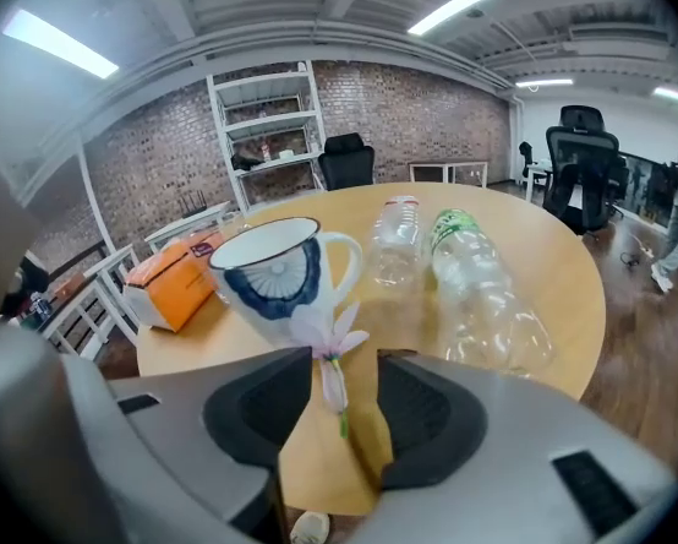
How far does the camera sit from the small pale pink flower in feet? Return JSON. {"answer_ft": 0.5}
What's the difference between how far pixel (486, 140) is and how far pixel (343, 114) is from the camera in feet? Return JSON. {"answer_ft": 3.0}
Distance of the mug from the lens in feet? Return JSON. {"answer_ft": 0.3}
